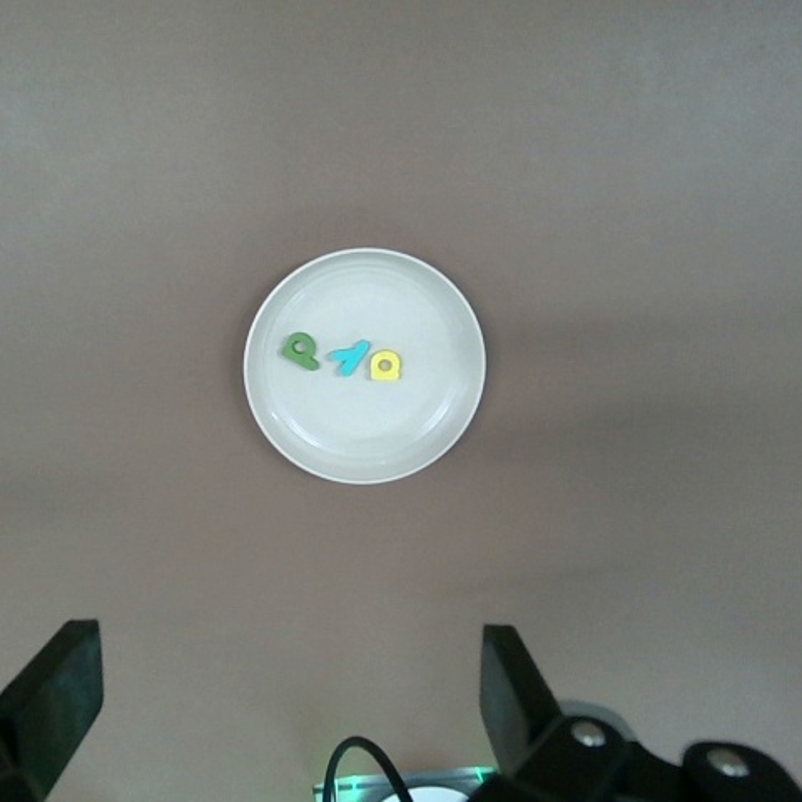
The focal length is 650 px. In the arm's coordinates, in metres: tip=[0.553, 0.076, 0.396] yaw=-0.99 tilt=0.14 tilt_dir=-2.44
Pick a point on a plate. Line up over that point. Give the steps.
Plate: pixel (363, 360)
Where the gripper would land: (313, 355)
Offset right in the picture ~ 0.042 m
Offset up in the picture ~ -0.005 m
Picture right, in the arm's axes = (cos(yaw), sin(yaw)) = (cos(-0.99), sin(-0.99)) = (0.549, -0.836)
Picture up, in the arm's axes = (-sin(yaw), cos(yaw)) = (0.836, 0.549)
Move = offset right * picture right + offset up * picture up = 0.042 * (0.549, -0.836) + (-0.005) * (0.836, 0.549) = (0.019, -0.038) m
Goal = tip + move = (0.553, 0.076) + (0.019, -0.038) = (0.572, 0.038) m
Length of the move = sqrt(0.019**2 + (-0.038)**2) = 0.042 m
Lined up to begin with (within 0.02 m)? 0.042 >= 0.02, so no
